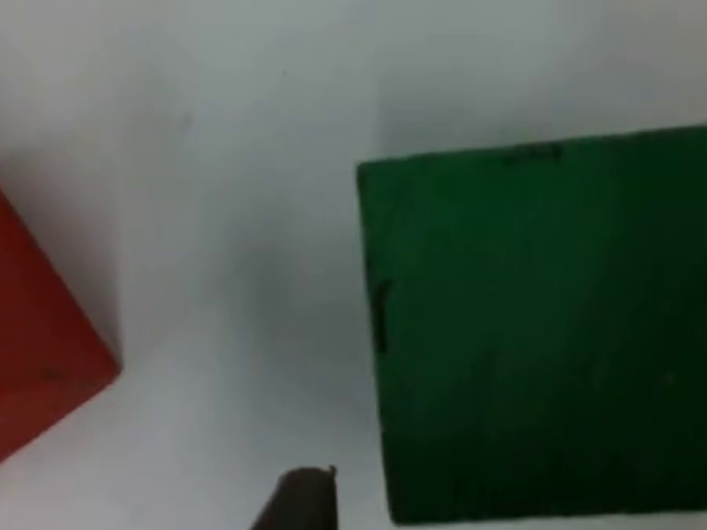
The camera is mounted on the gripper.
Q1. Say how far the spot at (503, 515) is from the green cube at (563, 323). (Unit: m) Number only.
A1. 0.026

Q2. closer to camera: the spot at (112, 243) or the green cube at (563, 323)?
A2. green cube at (563, 323)

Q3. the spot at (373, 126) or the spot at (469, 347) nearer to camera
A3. spot at (469, 347)

